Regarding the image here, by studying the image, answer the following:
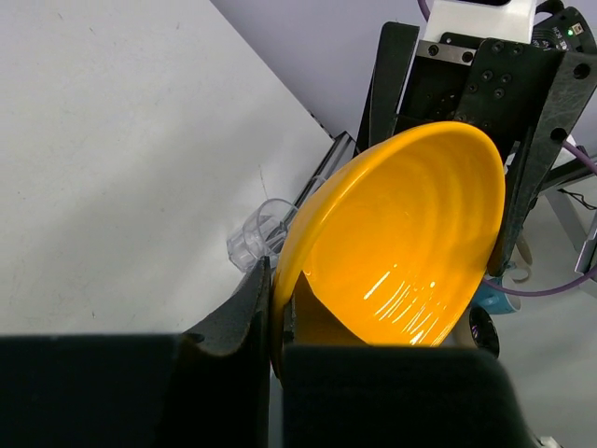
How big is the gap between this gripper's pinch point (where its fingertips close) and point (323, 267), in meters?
0.028

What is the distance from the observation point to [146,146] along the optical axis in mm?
476

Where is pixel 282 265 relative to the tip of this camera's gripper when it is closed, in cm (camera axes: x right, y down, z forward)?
(0.1, -0.6, -3.7)

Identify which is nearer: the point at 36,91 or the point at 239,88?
the point at 36,91

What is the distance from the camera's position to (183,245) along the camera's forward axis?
0.457 m

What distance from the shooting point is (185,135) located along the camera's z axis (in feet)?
1.714

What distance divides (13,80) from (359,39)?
0.534m

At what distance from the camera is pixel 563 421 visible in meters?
1.348

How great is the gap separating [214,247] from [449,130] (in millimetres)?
391

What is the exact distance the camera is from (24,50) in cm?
41.9

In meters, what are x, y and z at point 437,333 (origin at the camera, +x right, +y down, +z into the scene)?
(0.072, 0.055, 0.185)

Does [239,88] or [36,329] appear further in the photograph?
[239,88]

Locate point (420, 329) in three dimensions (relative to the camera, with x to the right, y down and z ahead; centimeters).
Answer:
(6.3, 5.3, 18.7)

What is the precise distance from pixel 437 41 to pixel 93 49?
0.455m

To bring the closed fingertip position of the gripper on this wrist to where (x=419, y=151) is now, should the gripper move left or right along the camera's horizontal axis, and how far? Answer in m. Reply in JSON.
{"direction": "right", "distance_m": 0.058}

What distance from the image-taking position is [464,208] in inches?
6.91

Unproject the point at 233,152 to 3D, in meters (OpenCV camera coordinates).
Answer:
(-0.099, -0.115, 0.571)

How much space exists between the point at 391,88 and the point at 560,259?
0.882 m

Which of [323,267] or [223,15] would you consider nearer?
[323,267]

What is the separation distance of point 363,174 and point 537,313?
1252mm

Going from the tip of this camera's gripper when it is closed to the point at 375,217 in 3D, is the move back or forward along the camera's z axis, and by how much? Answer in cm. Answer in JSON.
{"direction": "forward", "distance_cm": 2.8}

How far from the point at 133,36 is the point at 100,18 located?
0.046 m

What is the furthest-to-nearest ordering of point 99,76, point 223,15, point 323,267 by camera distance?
point 223,15
point 99,76
point 323,267

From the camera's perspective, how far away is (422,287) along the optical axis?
19.0 cm

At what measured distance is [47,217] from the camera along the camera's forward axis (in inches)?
14.62

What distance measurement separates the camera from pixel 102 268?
0.388 m

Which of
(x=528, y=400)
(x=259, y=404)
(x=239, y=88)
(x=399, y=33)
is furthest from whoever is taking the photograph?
(x=528, y=400)
